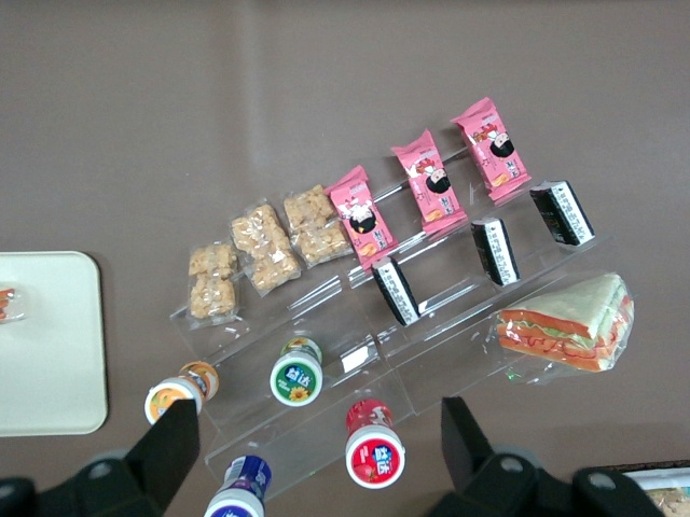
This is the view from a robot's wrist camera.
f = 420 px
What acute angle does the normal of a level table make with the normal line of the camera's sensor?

About 4°.

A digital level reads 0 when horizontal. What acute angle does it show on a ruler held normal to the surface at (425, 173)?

About 87°.

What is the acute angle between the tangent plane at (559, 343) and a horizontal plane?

About 70°.

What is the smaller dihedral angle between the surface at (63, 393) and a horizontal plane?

About 1°.

